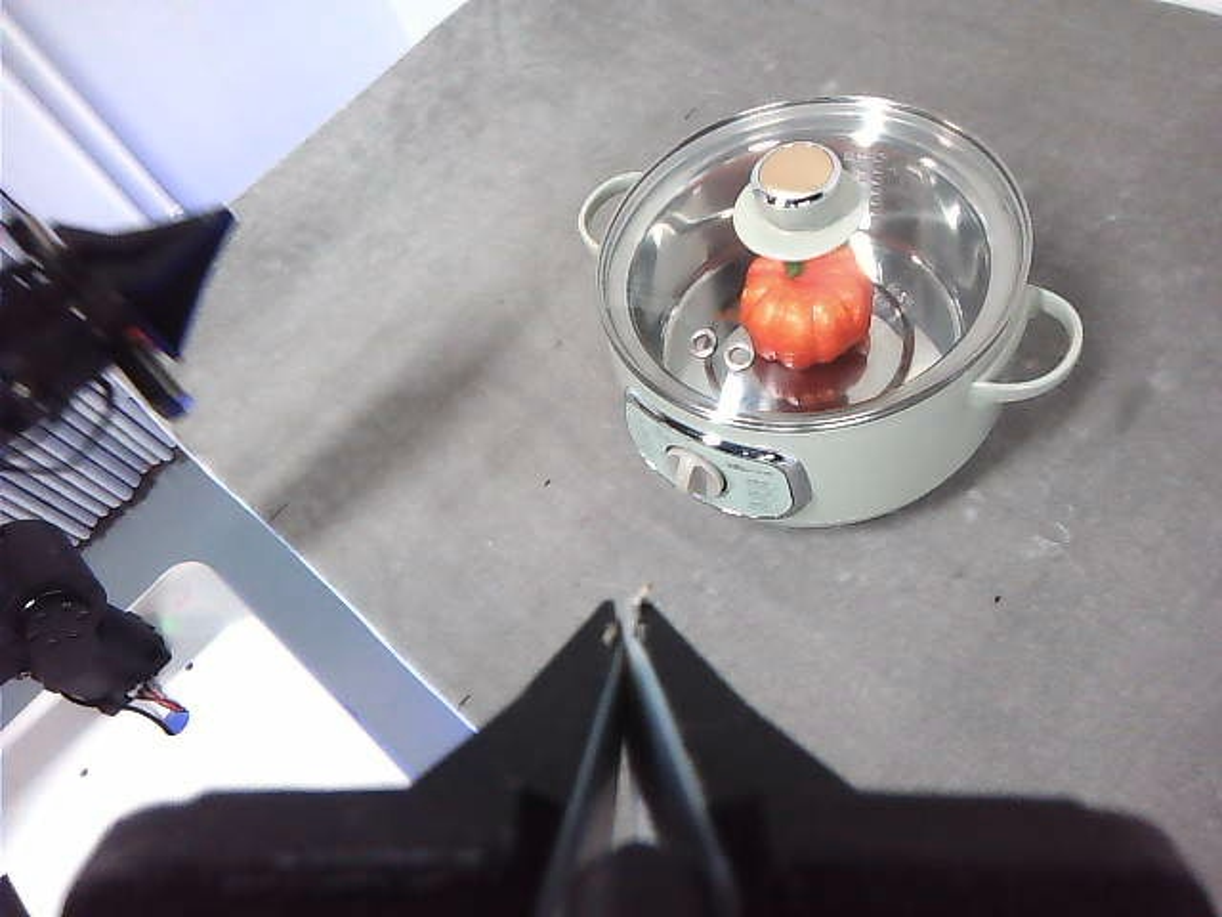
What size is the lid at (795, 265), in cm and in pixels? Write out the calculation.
Physical size ≈ 23.5 cm
Edge pixels: (600, 285), (1029, 242)
Apparent size = √((1029 − 600)² + (285 − 242)²) = 431 px
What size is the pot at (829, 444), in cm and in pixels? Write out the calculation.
Physical size ≈ 23.7 cm
Edge pixels: (625, 401), (1028, 212)
Apparent size = √((1028 − 625)² + (401 − 212)²) = 445 px
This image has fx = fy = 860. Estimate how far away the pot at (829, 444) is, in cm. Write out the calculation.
Depth = focal length × physical size ÷ apparent size = 860 × 23.7 ÷ 445 = 45.8 cm
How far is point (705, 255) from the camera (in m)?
0.58
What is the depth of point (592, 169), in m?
0.76
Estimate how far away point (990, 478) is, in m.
0.54
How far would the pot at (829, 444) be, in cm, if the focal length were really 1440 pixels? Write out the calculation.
Depth = focal length × physical size ÷ apparent size = 1440 × 23.7 ÷ 445 = 76.7 cm
